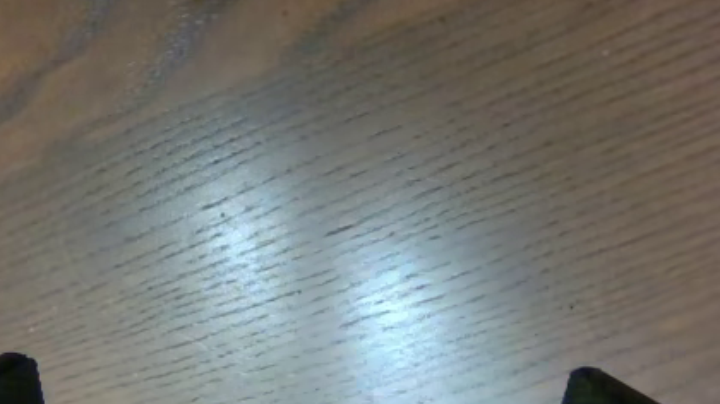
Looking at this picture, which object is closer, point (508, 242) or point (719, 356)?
point (508, 242)

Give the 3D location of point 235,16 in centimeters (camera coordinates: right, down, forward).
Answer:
(-3.2, -4.7, 13.9)

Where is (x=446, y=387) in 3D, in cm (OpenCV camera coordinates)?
(3.0, 6.5, 19.9)

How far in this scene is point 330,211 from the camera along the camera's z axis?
0.544 feet

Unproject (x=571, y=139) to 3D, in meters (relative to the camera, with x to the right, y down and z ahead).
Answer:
(0.056, -0.017, 0.156)

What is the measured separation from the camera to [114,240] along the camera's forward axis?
17.0 centimetres

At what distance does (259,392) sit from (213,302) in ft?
0.14

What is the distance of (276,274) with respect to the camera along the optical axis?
0.577 feet

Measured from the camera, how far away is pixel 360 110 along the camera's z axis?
151 mm

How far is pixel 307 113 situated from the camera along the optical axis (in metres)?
0.15

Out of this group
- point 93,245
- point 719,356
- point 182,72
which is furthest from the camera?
point 719,356

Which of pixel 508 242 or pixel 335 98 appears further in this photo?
pixel 508 242

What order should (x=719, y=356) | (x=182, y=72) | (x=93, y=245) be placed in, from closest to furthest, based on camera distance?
1. (x=182, y=72)
2. (x=93, y=245)
3. (x=719, y=356)

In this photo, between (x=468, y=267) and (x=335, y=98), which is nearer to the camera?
(x=335, y=98)

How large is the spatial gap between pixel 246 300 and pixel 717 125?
0.467 feet

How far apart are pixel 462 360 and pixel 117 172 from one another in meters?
0.13

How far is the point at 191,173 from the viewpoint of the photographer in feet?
0.52

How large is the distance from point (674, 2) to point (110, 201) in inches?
6.27

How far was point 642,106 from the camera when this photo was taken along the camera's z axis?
0.499 feet

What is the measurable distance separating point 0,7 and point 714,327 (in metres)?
0.23

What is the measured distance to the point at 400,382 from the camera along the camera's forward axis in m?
0.20

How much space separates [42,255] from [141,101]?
0.07 meters

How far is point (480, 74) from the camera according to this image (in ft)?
0.48
